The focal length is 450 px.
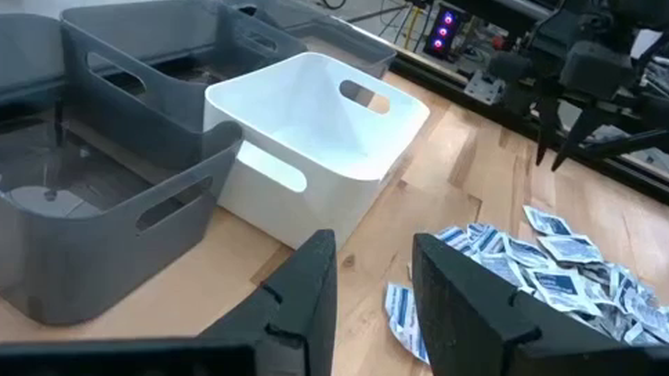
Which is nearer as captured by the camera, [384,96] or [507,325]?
[507,325]

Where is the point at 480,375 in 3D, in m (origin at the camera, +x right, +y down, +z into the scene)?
(0.022, 0.029, 0.069)

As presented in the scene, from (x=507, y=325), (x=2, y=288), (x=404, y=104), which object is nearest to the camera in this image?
(x=507, y=325)

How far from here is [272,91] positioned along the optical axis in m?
0.409

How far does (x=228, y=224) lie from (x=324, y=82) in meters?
0.188

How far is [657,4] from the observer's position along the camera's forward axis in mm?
341

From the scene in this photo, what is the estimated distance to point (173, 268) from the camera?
309mm

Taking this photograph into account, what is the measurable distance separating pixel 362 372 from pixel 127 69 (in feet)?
0.927

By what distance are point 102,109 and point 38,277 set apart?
18.8cm

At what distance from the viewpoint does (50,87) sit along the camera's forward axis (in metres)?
0.380

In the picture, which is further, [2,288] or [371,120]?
[371,120]

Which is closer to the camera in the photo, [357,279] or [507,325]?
[507,325]

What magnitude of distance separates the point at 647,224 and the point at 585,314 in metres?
0.310

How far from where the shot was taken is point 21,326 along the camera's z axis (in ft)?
0.816

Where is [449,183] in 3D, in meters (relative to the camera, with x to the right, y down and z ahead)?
(0.138, -0.006, 0.532)

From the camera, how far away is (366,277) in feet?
1.213

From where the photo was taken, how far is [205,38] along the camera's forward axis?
521 mm

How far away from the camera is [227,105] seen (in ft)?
1.122

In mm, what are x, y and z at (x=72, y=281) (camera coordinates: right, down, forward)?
(-132, 47, 228)

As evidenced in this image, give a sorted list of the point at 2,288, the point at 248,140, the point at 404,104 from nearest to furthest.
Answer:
the point at 2,288 → the point at 248,140 → the point at 404,104

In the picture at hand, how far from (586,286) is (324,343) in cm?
43.5

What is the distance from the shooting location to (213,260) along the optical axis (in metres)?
0.329

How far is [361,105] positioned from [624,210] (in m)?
0.433
